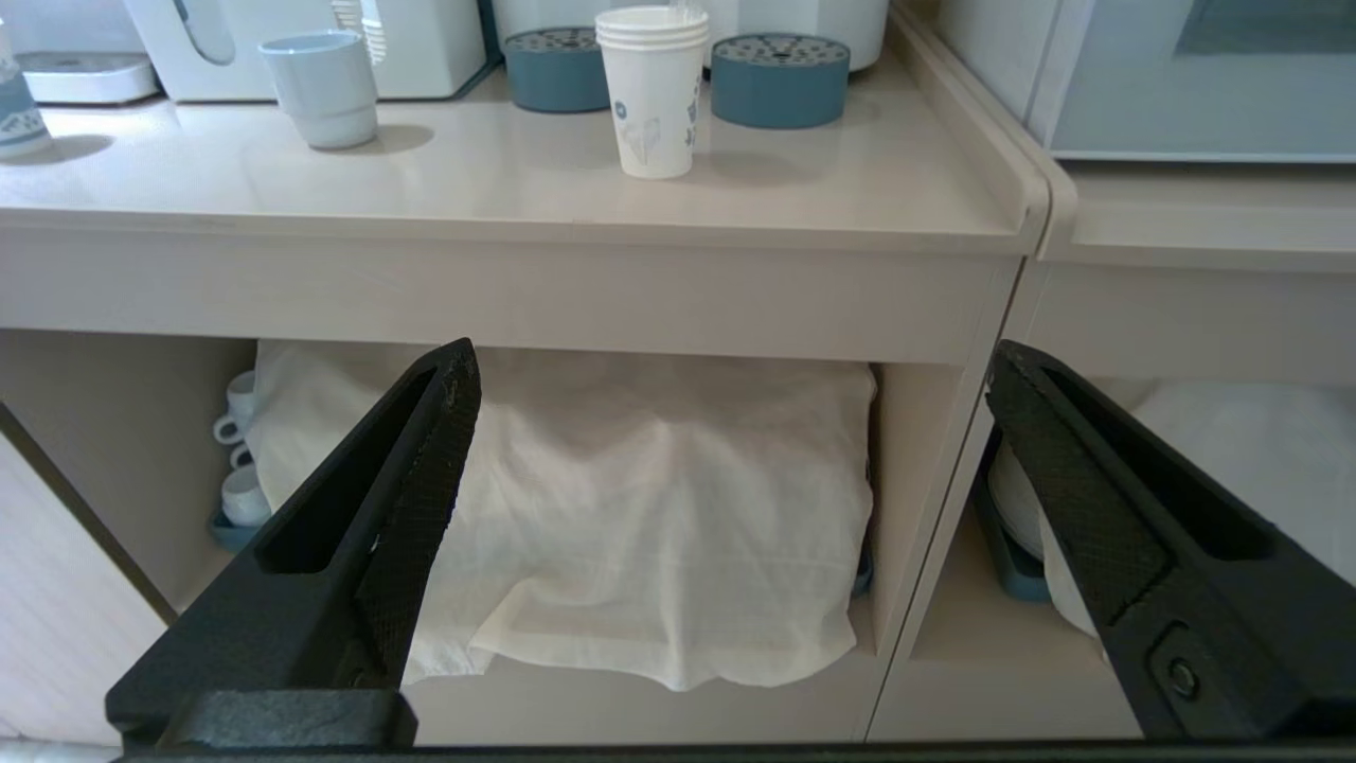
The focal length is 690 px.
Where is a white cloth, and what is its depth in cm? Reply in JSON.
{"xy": [647, 554], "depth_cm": 72.7}
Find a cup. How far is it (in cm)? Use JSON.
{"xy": [318, 61], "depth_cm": 51.0}
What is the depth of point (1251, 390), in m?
0.592
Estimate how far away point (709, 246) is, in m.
0.440
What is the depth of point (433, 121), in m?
0.608
